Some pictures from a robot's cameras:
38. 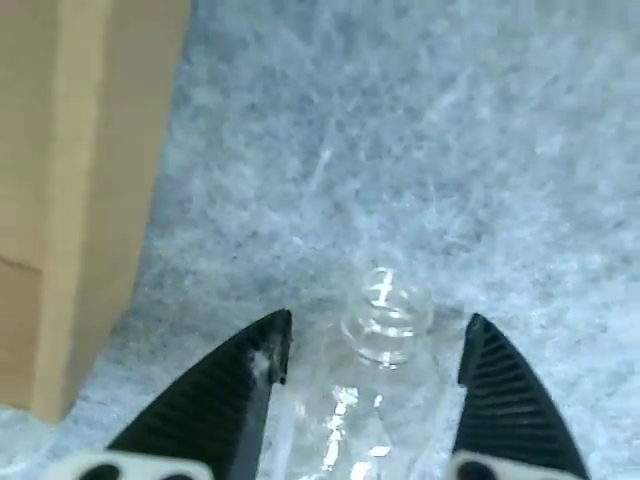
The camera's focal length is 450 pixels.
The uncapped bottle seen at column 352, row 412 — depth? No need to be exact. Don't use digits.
six inches
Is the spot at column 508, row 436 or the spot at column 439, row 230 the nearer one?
the spot at column 508, row 436
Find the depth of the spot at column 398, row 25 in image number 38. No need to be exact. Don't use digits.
three inches
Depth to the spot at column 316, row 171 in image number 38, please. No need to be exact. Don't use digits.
four inches
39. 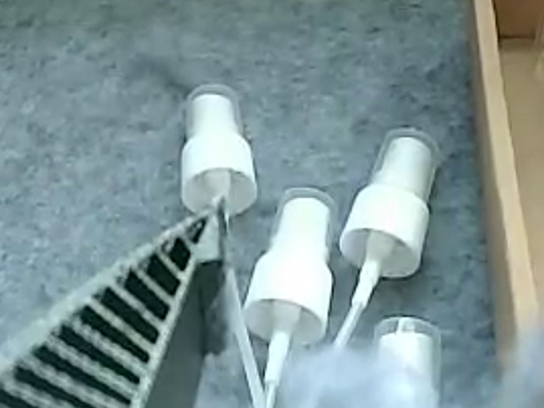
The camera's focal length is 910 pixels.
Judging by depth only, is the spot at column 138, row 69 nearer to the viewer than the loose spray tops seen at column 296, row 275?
no
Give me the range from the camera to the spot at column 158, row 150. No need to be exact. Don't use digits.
twelve inches
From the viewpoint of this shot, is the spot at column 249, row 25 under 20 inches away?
yes
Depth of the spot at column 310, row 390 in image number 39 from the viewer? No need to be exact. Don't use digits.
nine inches
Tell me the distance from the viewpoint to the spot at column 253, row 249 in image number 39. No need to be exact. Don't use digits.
eleven inches
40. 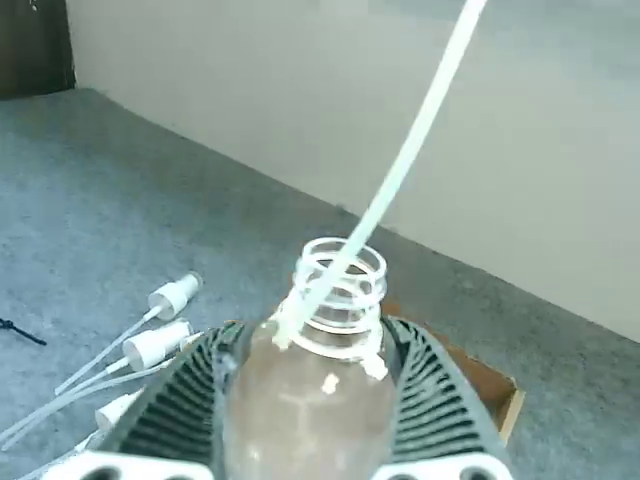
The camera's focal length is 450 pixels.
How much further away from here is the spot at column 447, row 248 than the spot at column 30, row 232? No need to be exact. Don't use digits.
three inches
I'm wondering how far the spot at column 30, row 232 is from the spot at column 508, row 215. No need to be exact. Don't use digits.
sixteen inches
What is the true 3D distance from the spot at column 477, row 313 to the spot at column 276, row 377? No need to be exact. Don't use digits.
thirteen inches
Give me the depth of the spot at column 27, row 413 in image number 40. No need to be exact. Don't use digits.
ten inches
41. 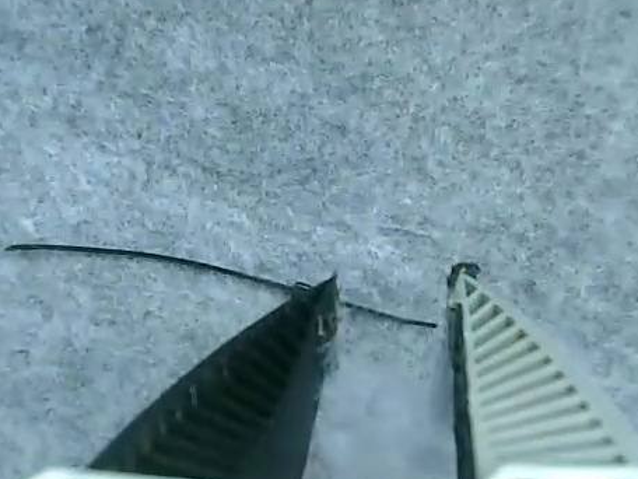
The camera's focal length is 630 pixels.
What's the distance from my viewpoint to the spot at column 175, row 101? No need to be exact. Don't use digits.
six inches
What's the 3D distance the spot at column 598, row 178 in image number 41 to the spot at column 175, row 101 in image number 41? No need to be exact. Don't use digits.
four inches
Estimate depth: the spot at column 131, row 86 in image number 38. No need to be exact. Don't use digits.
three inches
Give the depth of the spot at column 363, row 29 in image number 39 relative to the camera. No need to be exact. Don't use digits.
thirteen inches
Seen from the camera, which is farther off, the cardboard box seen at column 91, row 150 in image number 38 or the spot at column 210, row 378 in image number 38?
the spot at column 210, row 378 in image number 38
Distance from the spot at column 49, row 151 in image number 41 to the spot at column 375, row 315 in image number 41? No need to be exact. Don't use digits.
four inches
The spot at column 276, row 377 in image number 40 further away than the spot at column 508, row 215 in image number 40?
no
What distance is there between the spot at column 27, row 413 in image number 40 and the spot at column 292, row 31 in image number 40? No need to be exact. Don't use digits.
fifteen inches
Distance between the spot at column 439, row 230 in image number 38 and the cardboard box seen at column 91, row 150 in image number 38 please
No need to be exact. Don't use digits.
three inches
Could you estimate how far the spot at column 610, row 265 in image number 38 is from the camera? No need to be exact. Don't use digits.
four inches
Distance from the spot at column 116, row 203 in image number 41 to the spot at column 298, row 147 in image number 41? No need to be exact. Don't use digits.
two inches
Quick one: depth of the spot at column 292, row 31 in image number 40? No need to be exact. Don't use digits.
eighteen inches
